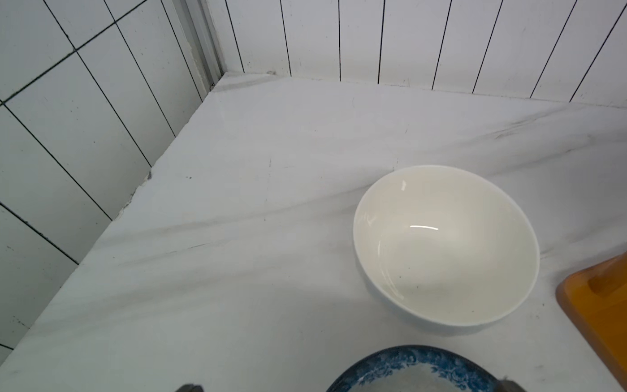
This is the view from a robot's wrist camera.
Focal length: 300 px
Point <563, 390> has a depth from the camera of 18 cm.
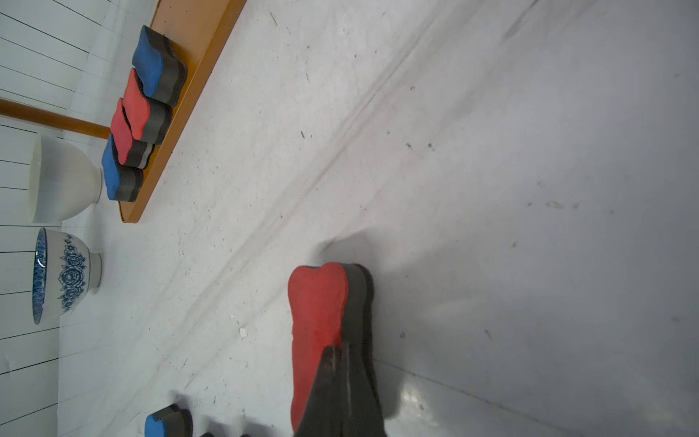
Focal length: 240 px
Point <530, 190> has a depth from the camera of 8 cm.
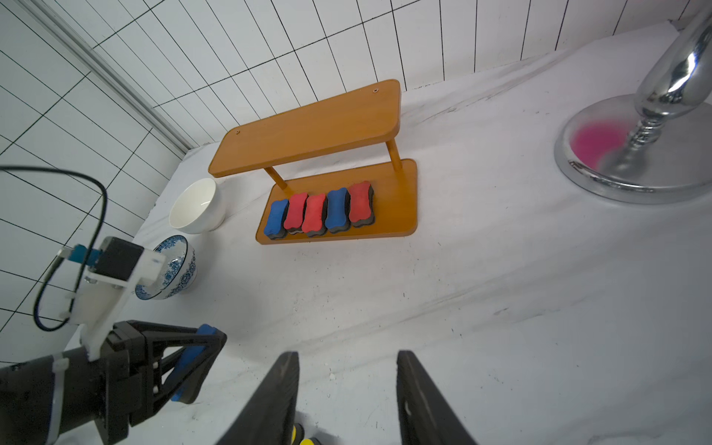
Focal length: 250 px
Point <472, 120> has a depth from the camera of 43 cm.
